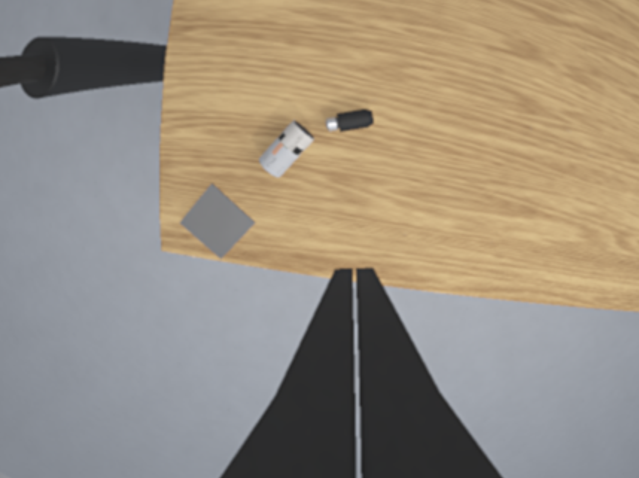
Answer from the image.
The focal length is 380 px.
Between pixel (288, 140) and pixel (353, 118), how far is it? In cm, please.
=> 7.6
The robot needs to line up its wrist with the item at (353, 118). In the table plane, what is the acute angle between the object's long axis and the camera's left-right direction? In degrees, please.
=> 12
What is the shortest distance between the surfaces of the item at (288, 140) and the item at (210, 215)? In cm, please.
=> 7.1
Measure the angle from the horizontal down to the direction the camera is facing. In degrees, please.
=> 65
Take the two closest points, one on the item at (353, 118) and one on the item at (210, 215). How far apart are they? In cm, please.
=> 15.0
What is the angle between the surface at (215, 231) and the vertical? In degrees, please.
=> 90
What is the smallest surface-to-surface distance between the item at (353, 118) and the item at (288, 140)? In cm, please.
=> 1.8
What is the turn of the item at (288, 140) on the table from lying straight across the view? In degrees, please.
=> 48
